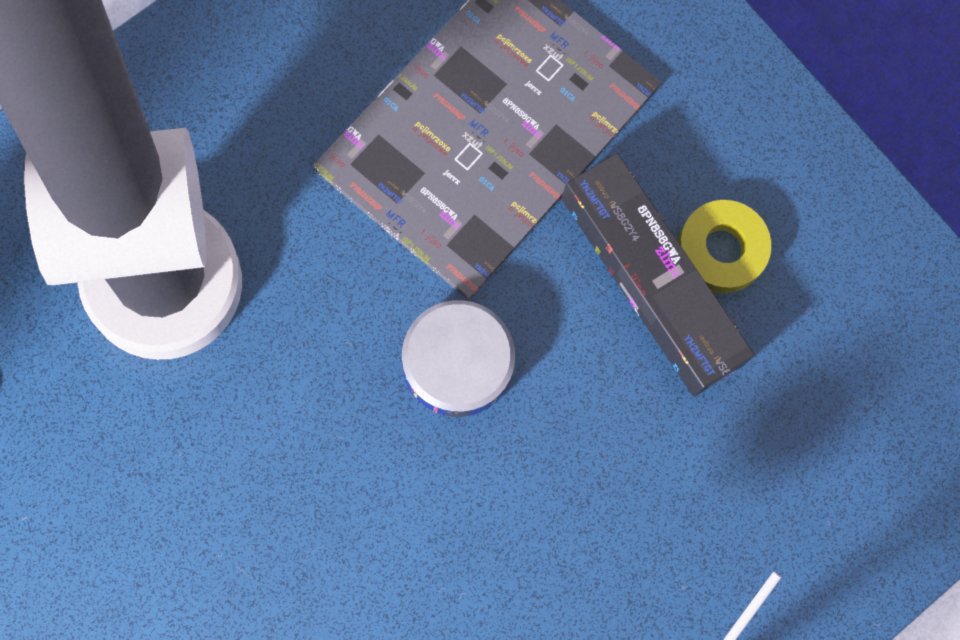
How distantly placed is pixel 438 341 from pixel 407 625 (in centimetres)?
21.1

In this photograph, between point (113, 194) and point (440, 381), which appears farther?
point (440, 381)

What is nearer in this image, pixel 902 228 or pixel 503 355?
pixel 503 355

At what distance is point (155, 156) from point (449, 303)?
0.301 metres

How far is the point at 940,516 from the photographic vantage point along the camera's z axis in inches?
46.87

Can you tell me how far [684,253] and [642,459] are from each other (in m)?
0.160

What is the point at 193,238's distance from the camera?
0.978 metres

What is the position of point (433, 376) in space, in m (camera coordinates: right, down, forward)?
(-0.035, 0.042, 1.161)

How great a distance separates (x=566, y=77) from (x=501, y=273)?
0.169 metres

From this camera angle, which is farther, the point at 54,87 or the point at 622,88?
the point at 622,88

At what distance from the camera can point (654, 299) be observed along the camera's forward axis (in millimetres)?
1175

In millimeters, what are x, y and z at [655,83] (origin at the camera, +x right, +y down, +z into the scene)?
(141, -189, 1250)

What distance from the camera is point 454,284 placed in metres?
1.203

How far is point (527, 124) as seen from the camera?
1.236 m

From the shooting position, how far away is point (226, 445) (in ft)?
3.859

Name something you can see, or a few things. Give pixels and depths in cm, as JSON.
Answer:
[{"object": "box", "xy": [656, 275], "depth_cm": 118.0}, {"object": "can", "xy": [458, 358], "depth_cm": 116.5}]

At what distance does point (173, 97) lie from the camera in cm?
123.8

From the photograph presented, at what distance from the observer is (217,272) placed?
3.841 ft
